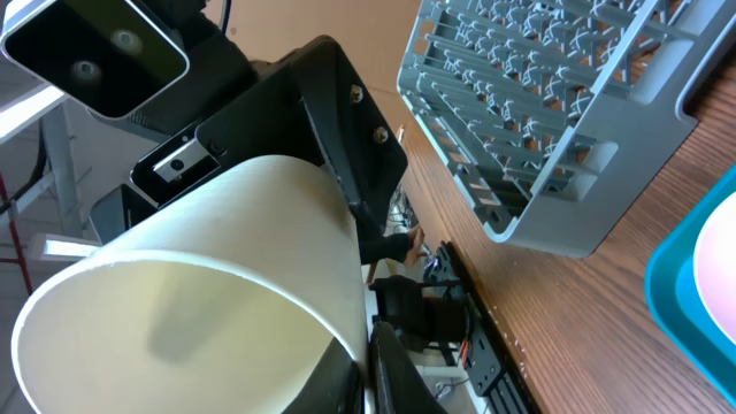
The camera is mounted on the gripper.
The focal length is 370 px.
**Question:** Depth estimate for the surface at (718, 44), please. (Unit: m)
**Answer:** 0.267 metres

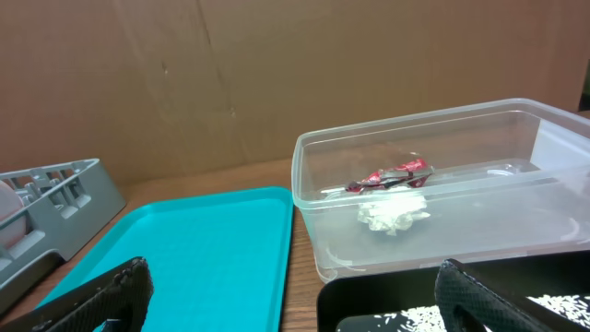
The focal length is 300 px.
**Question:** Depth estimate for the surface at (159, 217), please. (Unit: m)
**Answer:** 0.521 metres

